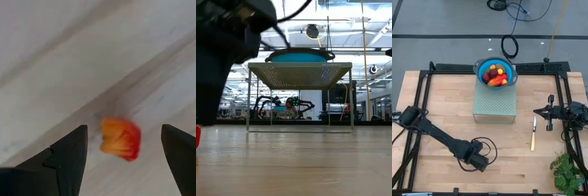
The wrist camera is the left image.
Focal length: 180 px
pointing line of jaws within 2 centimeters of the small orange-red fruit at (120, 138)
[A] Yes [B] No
A
